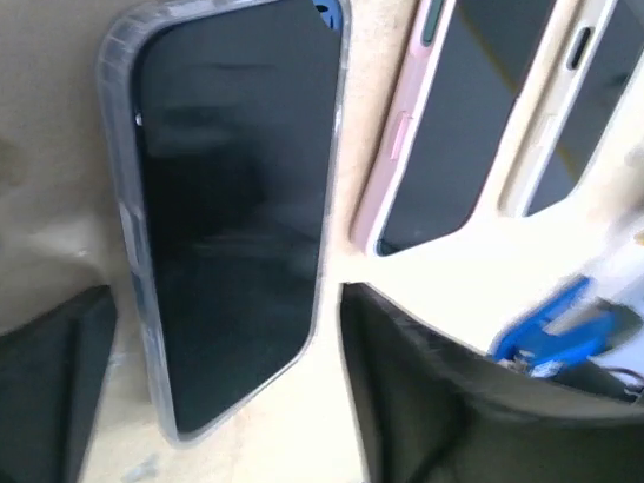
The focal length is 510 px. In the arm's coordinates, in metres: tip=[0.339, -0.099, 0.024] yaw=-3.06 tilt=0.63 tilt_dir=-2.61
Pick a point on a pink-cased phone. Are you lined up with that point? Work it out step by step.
Pink-cased phone: at (391, 156)
Spot straight below the gripper: (212, 276)
Offset right in the picture ~ 0.077 m
Offset up in the picture ~ 0.019 m
Picture right, in the arm's axes = (cos(yaw), sin(yaw)) = (cos(-3.06), sin(-3.06)) = (-0.997, -0.082)
Picture up, in the arm's axes = (-sin(yaw), cos(yaw)) = (0.082, -0.997)
Move = offset right * picture right + offset up * picture up = 0.077 * (-0.997, -0.082) + 0.019 * (0.082, -0.997) = (-0.075, -0.025) m
Target = tip + move = (0.339, -0.099) + (-0.075, -0.025) = (0.264, -0.124) m
Length of the move = sqrt((-0.075)**2 + (-0.025)**2) = 0.079 m
Lined up (within 0.02 m)? 0.079 >= 0.02, so no
